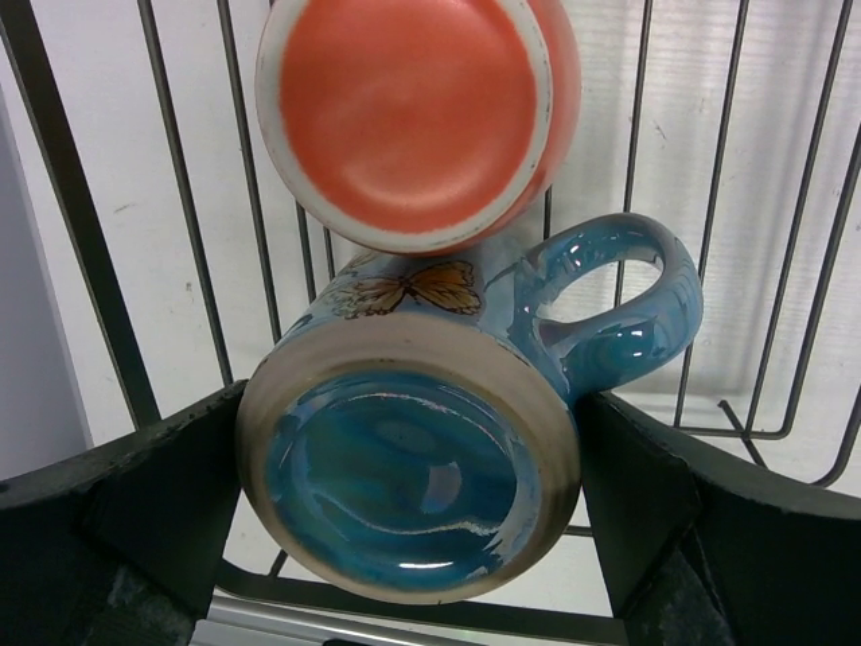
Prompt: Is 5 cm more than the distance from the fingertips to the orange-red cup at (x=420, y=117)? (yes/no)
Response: no

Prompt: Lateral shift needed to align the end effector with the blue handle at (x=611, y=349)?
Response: right 4.7 cm

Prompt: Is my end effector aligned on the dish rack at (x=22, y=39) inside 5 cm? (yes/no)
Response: no

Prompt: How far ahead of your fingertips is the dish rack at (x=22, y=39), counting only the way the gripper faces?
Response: 4.7 cm

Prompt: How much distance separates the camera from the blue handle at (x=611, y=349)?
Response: 11.9 cm

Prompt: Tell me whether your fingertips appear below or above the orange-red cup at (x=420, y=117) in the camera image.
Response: below

